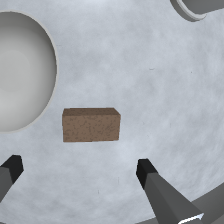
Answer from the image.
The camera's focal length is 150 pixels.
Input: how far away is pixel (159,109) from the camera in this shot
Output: 25.2cm
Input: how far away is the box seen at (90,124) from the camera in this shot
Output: 18.8cm
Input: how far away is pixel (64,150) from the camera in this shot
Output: 23.2cm
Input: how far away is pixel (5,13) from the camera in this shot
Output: 11.6cm
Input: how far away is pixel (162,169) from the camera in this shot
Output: 30.0cm
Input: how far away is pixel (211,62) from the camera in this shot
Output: 25.5cm
